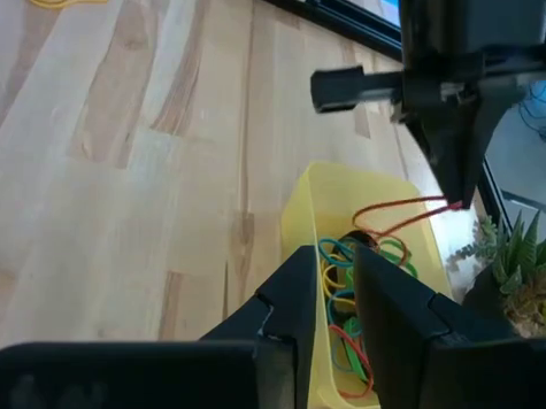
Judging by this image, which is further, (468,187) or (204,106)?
(204,106)

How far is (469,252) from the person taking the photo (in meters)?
0.421

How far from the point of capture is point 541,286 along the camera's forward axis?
11.90 inches

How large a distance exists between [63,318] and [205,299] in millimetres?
89

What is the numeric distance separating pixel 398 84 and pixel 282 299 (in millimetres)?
193

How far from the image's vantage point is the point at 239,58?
17.24 inches

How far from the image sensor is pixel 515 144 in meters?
2.539

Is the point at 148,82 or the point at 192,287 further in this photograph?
the point at 148,82

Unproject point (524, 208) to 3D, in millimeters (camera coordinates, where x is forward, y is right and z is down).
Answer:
(2159, 1551, 25)

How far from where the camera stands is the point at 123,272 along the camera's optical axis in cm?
27.1

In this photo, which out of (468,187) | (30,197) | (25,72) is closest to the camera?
(468,187)

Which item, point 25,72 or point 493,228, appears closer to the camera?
point 25,72

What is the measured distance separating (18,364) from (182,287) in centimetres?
25.4

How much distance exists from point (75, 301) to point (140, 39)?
0.879 ft

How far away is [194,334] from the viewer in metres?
0.269

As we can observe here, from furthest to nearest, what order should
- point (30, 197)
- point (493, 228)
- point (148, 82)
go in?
1. point (493, 228)
2. point (148, 82)
3. point (30, 197)

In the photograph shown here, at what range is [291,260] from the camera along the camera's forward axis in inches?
3.67

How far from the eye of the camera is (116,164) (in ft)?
1.019

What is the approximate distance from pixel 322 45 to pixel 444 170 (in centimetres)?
36.3

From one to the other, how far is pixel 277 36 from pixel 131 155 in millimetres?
280

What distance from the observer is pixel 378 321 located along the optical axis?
0.083m

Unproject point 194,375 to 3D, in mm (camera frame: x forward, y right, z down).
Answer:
(35, -7, 16)

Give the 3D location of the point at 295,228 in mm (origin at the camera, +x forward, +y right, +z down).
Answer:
(306, 19, 19)
